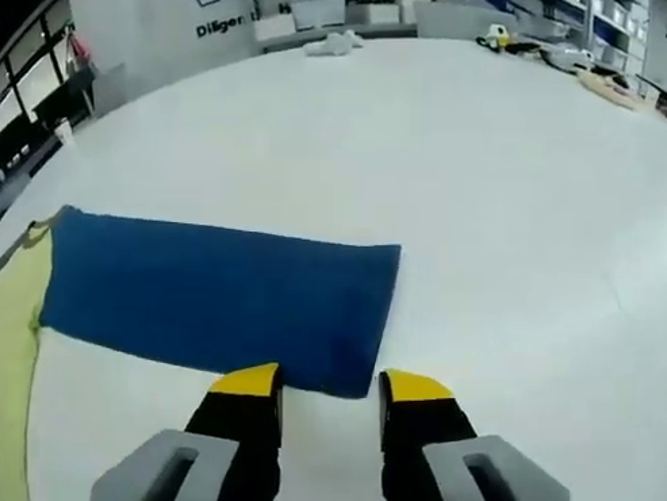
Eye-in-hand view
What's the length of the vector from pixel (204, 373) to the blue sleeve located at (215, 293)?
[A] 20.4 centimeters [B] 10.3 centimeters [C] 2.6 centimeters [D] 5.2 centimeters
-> [D] 5.2 centimeters
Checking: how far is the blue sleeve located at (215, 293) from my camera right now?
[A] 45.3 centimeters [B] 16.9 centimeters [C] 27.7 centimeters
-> [B] 16.9 centimeters
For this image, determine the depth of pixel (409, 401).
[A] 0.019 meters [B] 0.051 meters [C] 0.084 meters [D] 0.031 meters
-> [C] 0.084 meters
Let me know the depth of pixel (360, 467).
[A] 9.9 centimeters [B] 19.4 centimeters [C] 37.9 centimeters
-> [A] 9.9 centimeters
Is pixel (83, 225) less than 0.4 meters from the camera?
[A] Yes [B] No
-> [A] Yes
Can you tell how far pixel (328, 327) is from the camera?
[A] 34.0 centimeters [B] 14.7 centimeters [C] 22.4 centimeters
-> [B] 14.7 centimeters
